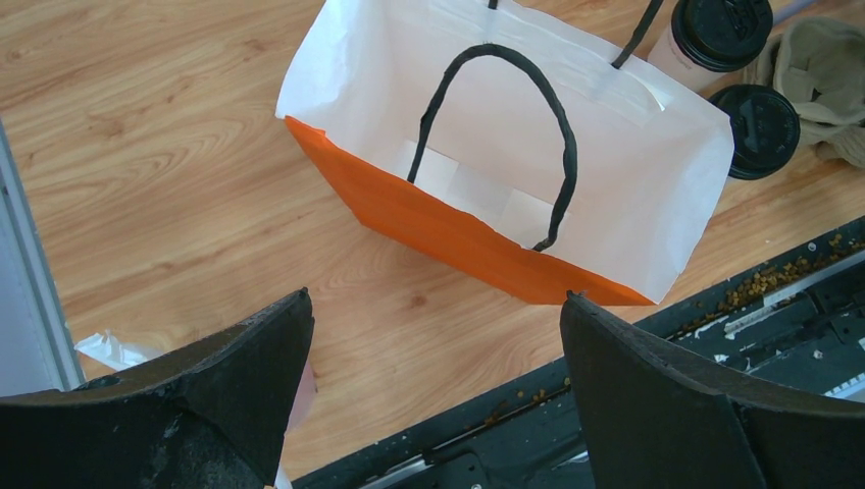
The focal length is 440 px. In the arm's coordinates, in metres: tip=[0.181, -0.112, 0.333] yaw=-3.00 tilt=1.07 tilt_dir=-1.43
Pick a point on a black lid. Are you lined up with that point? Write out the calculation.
Black lid: at (764, 119)
Spot straight below the gripper: (431, 319)
Gap right in the image ≈ 0.293 m
Gap up in the image ≈ 0.177 m
Image right, in the arm's axes = (cos(yaw), sin(yaw)) = (cos(-3.00), sin(-3.00)) = (-0.990, -0.141)
Image up, in the arm's axes = (-sin(yaw), cos(yaw)) = (0.141, -0.990)
Move = gap right × image right + gap up × image up = 0.293 × (-0.990, -0.141) + 0.177 × (0.141, -0.990) = (-0.265, -0.217) m
New position = tip + move = (0.181, -0.112) + (-0.265, -0.217) = (-0.084, -0.329) m
Distance to move = √((-0.265)² + (-0.217)²) = 0.343 m
Lined up (within 0.02 m)? 0.343 ≥ 0.02, so no
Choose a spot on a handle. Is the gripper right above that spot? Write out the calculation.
Handle: at (485, 50)
Spot straight below the gripper: (431, 319)
Gap right in the image ≈ 0.028 m
Gap up in the image ≈ 0.155 m
Image right, in the arm's axes = (cos(yaw), sin(yaw)) = (cos(-3.00), sin(-3.00)) = (-0.990, -0.141)
Image up, in the arm's axes = (-sin(yaw), cos(yaw)) = (0.141, -0.990)
Move = gap right × image right + gap up × image up = 0.028 × (-0.990, -0.141) + 0.155 × (0.141, -0.990) = (-0.006, -0.157) m
New position = tip + move = (0.181, -0.112) + (-0.006, -0.157) = (0.175, -0.269) m
Distance to move = √((-0.006)² + (-0.157)²) = 0.157 m
Lined up (within 0.02 m)? 0.157 ≥ 0.02, so no
